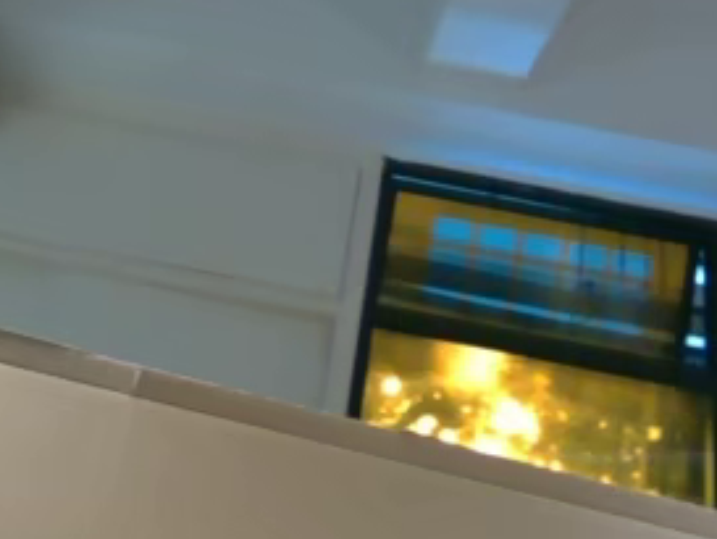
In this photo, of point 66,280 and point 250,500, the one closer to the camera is point 250,500.
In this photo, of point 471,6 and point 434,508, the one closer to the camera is point 434,508.
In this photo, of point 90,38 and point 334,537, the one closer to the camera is point 334,537.
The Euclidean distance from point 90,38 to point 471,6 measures 109.5 cm.
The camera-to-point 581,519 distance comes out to 93.1 cm.
